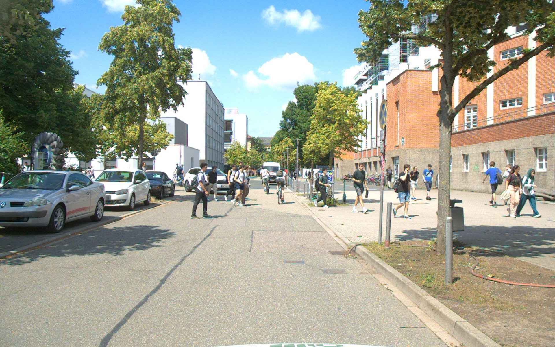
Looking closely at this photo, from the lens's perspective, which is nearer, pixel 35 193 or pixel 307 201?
pixel 35 193

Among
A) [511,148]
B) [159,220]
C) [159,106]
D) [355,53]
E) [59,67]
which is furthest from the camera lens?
[59,67]

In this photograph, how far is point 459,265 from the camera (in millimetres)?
7168

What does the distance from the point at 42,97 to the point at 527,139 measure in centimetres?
2761

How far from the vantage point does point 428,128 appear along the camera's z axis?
121 feet

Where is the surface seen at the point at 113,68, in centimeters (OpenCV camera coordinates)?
(-738, -425, 2045)

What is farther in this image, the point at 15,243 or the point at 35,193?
the point at 35,193

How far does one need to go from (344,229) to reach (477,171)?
828 inches

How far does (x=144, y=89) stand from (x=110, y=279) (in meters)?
14.3

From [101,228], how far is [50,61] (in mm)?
20358

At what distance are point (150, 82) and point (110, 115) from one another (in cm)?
285

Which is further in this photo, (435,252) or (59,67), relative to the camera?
(59,67)

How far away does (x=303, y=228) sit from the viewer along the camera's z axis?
44.1 feet

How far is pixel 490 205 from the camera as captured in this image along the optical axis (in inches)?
791

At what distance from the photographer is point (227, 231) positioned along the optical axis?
1242 cm

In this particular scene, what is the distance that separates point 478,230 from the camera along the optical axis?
1217cm

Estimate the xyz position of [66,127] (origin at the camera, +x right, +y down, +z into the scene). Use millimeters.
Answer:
(-13164, -2536, 28460)

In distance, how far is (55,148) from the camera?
24.6 meters

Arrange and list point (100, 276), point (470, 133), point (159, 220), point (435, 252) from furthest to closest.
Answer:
point (470, 133)
point (159, 220)
point (435, 252)
point (100, 276)

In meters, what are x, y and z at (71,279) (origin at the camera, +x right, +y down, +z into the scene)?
(-3.03, 1.49, 6.73)

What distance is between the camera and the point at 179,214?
647 inches

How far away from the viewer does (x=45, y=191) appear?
11117mm

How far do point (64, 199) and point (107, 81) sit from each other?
1085 cm
